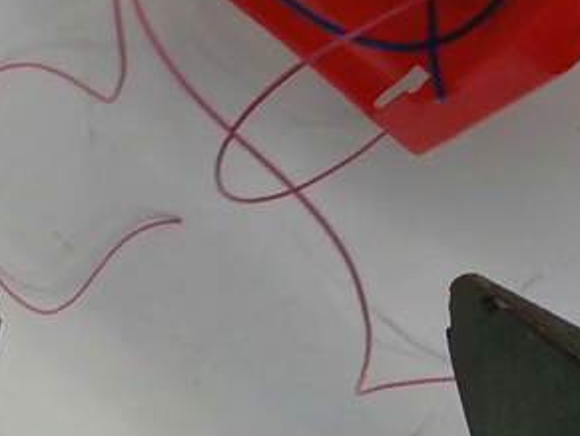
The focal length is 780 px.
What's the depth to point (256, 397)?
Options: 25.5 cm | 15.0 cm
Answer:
25.5 cm
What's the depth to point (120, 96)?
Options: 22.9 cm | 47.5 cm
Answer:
22.9 cm
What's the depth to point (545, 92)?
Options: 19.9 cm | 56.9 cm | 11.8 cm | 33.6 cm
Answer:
19.9 cm
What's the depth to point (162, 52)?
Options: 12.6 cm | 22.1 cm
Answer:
22.1 cm
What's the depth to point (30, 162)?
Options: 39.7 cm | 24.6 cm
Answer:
24.6 cm
